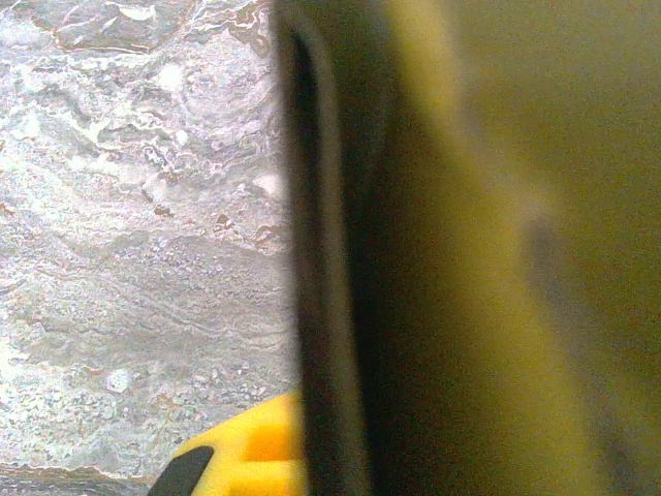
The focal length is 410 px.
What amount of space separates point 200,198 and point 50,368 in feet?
0.342

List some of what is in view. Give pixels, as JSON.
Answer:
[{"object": "upright yellow panel", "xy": [465, 258]}]

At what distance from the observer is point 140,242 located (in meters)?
0.201

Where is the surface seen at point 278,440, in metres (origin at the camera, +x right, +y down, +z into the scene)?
(-0.010, 0.034, 0.072)

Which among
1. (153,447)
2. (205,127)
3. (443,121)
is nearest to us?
(153,447)

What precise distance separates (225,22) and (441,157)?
6.52 inches

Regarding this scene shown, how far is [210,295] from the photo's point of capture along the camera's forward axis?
0.608 feet

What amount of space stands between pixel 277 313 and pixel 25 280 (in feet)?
0.445

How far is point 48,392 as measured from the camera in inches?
7.09

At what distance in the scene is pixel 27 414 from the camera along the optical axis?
0.583 feet

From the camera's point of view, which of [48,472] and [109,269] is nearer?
[48,472]

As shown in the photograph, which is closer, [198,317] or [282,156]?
[198,317]

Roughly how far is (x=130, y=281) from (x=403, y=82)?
16.9cm

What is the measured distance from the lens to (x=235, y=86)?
0.754ft

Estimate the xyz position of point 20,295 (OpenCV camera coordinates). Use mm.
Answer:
(-158, 23, 201)

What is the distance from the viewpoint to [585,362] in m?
0.138

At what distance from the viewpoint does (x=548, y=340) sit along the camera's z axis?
0.141 metres

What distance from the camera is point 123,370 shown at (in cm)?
17.8
